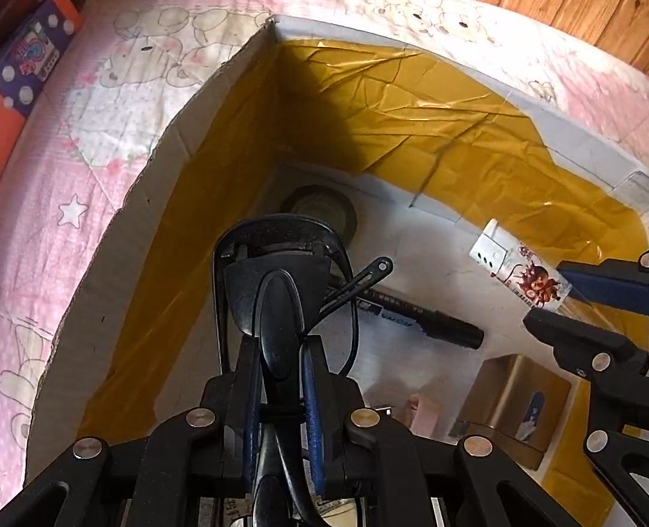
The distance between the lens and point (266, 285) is 13 cm.
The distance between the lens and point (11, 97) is 22 cm.
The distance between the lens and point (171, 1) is 31 cm.
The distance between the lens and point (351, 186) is 24 cm.
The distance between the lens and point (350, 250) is 23 cm.
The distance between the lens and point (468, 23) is 33 cm.
